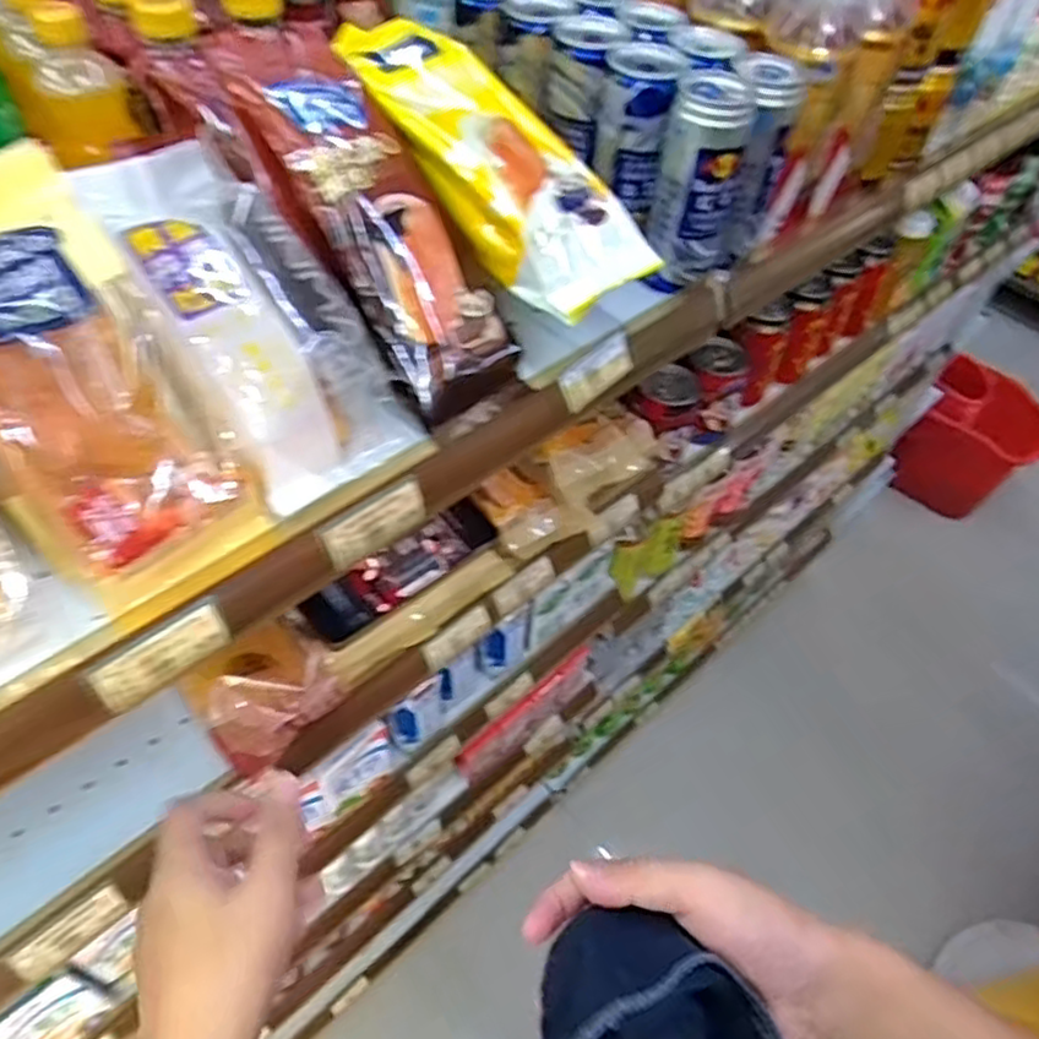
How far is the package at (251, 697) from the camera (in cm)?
52.6
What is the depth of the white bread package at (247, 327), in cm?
40.5
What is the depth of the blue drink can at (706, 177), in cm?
52.1
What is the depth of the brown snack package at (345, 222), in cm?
45.9
